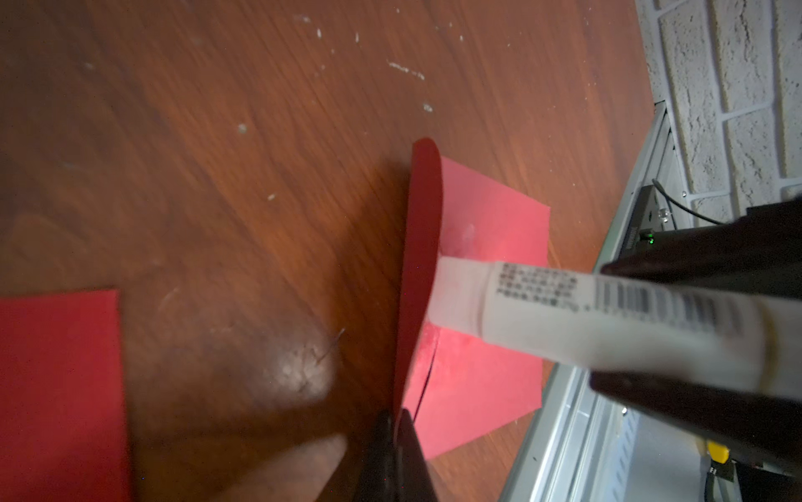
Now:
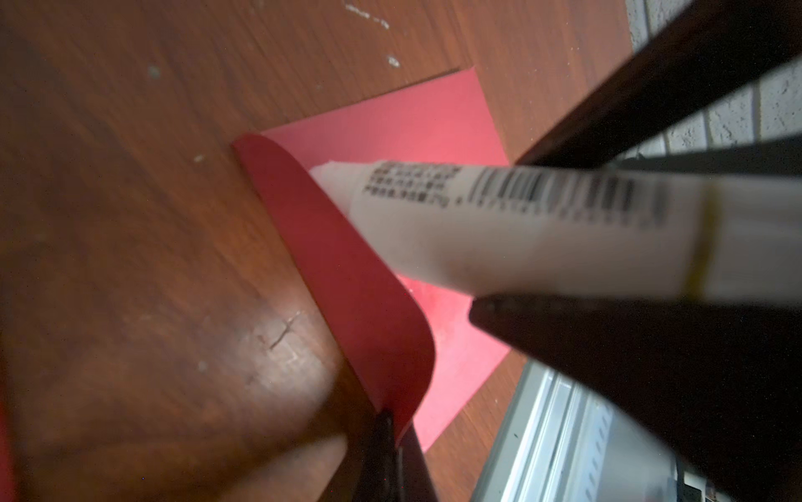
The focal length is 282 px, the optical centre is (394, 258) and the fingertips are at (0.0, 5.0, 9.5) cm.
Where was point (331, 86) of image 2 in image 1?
[376, 132]
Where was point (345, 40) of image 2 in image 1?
[388, 92]
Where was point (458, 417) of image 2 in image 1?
[480, 437]
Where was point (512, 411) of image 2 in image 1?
[530, 436]
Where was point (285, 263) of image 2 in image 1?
[334, 285]
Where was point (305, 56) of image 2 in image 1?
[356, 108]
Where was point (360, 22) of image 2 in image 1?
[401, 76]
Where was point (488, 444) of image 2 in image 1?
[508, 464]
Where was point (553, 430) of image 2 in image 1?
[572, 456]
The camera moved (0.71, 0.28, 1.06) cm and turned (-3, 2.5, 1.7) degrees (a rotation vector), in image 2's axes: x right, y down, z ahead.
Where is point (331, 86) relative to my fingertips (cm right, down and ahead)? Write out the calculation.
Same point in image 1: (376, 132)
Lens distortion: small
With the camera's turn undone = (376, 132) rotated by (3, -2.5, -1.7) degrees = (359, 114)
Disparity in x = 359 - 331 = 28 px
Pixels from centre = 359 - 394 = -35 px
Depth = (focal length * move right - pixels from centre * move ahead) / disparity = (282 * 0.71 - (-35) * 1.06) / 28 = (200.22 - (-37.1)) / 28 = 237.32 / 28 = 8.5 cm
Right of the camera ≈ -1.9 cm
Down from the camera ≈ -4.8 cm
From the fingertips = (right, down, depth) - fingertips = (-1.9, -4.8, 8.5) - (0.0, 5.0, 9.5) = (-1.9, -9.8, -1.0) cm
If I closed now, would that point be between the fingertips? no
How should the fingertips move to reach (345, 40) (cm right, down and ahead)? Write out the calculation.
Same point in image 1: (388, 92)
Lens distortion: small
With the camera's turn undone = (388, 92) rotated by (3, -2.5, -1.7) degrees = (370, 71)
Disparity in y = 71 - 40 = 31 px
Pixels from centre = 71 - 258 = -187 px
Depth = (focal length * move down - pixels from centre * move ahead) / disparity = (282 * 0.28 - (-187) * 1.06) / 31 = (78.96 - (-198.22)) / 31 = 277.18 / 31 = 8.9 cm
Right of the camera ≈ -1.6 cm
Down from the camera ≈ -6.5 cm
From the fingertips = (right, down, depth) - fingertips = (-1.6, -6.5, 8.9) - (0.0, 5.0, 9.5) = (-1.6, -11.5, -0.6) cm
If I closed now, would that point be between the fingertips? no
